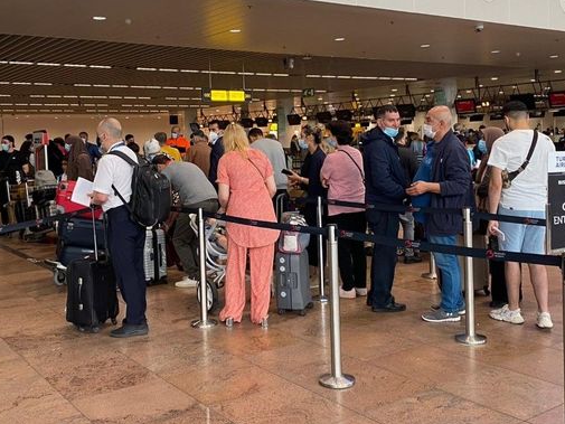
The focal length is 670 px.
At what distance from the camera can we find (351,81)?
88.2 feet

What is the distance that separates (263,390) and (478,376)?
136cm

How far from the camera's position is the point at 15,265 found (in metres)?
9.28

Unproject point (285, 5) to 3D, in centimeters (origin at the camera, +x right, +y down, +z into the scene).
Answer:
(5, -321, 1039)

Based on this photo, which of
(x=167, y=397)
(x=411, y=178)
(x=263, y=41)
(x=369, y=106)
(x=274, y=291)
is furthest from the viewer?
(x=369, y=106)

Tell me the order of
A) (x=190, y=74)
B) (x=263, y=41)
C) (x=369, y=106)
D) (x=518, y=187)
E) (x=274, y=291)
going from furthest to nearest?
(x=369, y=106) > (x=190, y=74) > (x=263, y=41) > (x=274, y=291) > (x=518, y=187)

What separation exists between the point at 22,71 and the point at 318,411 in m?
18.5

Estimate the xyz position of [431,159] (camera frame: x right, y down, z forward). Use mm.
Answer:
(1272, -450, 5767)

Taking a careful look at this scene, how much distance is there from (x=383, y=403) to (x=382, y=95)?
1227 inches

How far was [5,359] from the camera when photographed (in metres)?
4.97

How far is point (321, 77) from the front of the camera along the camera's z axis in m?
25.1

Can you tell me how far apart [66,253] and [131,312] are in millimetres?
2398

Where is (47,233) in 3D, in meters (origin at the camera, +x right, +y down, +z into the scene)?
(-4.11, 0.37, 11.69)

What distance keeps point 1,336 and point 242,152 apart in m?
2.56

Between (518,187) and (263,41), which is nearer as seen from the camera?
(518,187)

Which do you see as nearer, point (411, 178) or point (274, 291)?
point (274, 291)

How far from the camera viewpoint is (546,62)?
20.1m

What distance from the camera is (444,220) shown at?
547cm

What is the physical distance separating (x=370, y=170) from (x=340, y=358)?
2.15 m

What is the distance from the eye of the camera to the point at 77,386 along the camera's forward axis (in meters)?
4.32

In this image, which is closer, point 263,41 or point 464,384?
point 464,384

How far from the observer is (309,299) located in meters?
6.04

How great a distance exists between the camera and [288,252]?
5.94 metres
